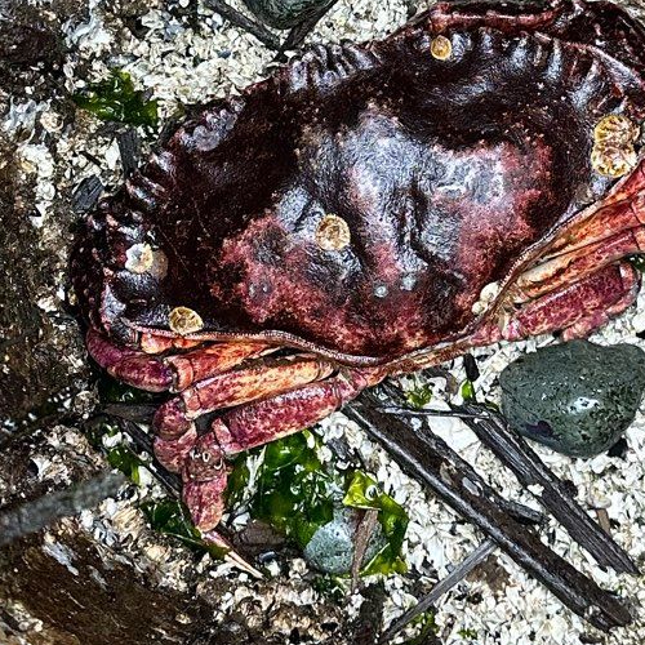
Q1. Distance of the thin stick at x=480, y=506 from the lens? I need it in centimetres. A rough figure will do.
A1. 38

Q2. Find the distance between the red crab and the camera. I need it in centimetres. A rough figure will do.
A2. 37

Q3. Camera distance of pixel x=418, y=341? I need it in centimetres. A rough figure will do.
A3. 38

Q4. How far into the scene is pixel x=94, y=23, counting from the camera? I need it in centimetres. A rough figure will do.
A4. 38

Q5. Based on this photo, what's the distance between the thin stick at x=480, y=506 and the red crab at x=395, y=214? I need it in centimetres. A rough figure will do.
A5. 6

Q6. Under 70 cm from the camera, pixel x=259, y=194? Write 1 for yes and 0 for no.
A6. 1

